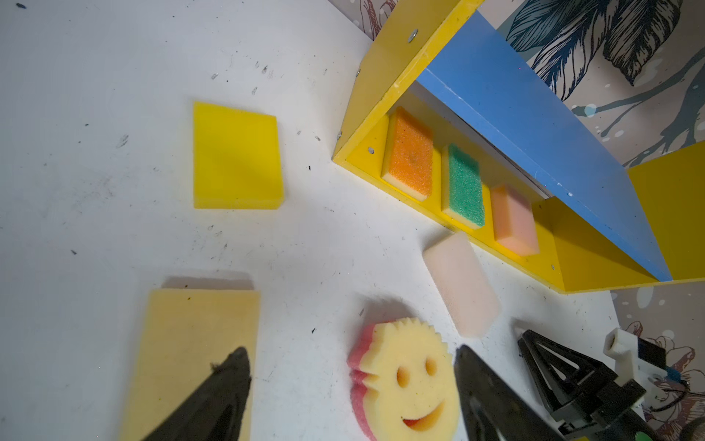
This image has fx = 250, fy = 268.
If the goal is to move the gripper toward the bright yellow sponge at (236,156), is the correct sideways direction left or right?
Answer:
left
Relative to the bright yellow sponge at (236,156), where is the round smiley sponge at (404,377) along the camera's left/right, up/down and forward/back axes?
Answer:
right 146 mm / down 181 mm / forward 3 mm
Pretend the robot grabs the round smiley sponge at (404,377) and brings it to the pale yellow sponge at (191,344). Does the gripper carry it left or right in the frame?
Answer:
left
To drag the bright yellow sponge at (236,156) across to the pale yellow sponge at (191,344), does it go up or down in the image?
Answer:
down
